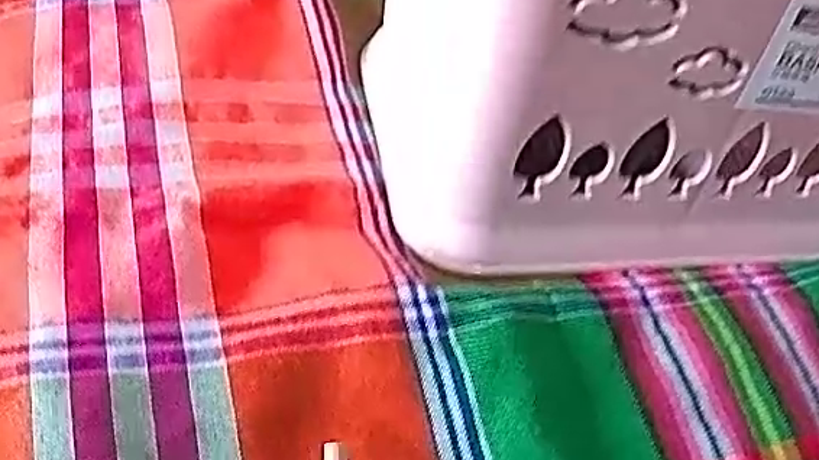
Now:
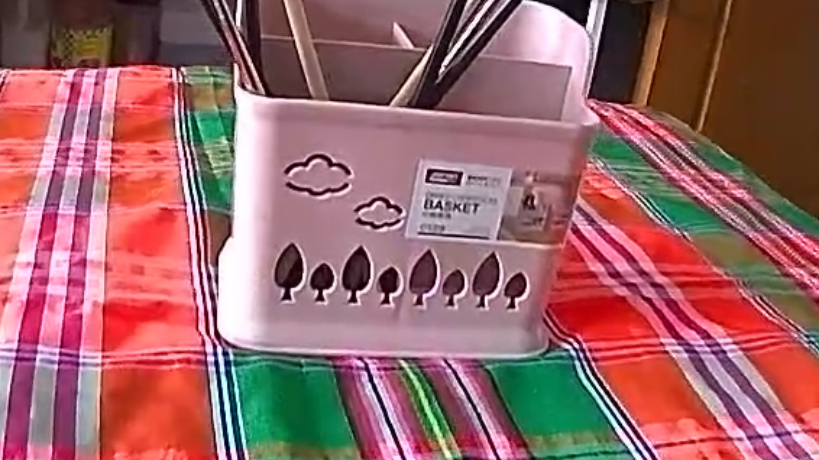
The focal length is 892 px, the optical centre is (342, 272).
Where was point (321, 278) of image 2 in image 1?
[590, 163]
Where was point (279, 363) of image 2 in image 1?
[520, 310]
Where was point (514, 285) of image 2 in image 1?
out of view
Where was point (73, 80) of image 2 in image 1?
out of view
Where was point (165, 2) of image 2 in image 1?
out of view
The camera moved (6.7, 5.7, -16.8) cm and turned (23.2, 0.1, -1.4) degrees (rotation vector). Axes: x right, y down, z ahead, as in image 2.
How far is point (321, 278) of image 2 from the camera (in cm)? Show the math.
In image 1: (590, 163)
Lens distortion: too large to triangulate
Depth ≈ 37.0 cm
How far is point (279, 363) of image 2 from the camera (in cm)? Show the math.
In image 1: (520, 310)
Lens distortion: small
Without the rotation = (520, 310) rotated by (-23.2, -0.1, 1.4) degrees = (532, 705)
Disparity in y = 705 - 363 = 342 px
Pixels from centre = 705 - 272 = 433 px
Depth = (focal length × move down - pixels from centre × move ahead) / disparity = (892 × 5.7 - 433 × (-16.8)) / 342 = (5084.4 - (-7274.4)) / 342 = 12358.8 / 342 = 36.1 cm
